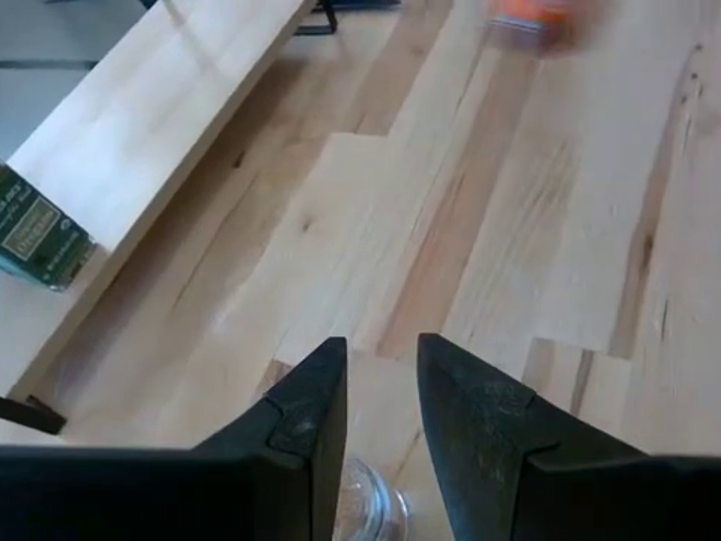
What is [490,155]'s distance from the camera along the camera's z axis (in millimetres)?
319

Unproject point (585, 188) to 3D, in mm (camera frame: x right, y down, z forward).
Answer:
(128, -47, 286)

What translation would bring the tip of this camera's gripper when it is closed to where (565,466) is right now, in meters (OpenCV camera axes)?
(0.018, 0.001, -0.056)

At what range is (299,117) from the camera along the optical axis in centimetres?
39.5

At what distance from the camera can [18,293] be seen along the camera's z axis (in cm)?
30.2

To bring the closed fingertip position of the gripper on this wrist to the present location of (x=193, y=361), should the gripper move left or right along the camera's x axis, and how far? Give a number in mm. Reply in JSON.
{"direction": "left", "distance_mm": 107}

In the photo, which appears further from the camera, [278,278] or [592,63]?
[592,63]

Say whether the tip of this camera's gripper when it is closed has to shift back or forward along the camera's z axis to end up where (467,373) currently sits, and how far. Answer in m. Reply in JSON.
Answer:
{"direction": "back", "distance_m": 0.025}

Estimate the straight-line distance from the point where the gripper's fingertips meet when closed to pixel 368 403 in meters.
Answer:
0.148

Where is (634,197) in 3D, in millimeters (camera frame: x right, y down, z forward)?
(150, -40, 274)

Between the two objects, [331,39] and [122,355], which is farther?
[331,39]

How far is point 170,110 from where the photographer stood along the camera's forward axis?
0.375m

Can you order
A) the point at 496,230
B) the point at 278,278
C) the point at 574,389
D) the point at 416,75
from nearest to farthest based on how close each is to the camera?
the point at 574,389 < the point at 496,230 < the point at 278,278 < the point at 416,75

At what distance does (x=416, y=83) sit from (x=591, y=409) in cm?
26.5

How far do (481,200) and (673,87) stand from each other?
0.454 ft

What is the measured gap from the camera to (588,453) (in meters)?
0.059

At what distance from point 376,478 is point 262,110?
326 mm

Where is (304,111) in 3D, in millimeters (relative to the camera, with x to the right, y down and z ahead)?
(-47, -130, 399)

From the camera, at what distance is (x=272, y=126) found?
39.9 cm

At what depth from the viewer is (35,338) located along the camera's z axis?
27.6 centimetres

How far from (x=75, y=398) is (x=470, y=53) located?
0.376 m

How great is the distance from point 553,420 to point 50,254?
0.301 m

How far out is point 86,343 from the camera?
1.066 ft

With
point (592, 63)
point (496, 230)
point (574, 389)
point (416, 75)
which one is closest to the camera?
point (574, 389)

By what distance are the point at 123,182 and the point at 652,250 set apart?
1.092 ft

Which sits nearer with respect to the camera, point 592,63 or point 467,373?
point 467,373

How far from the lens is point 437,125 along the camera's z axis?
347 mm
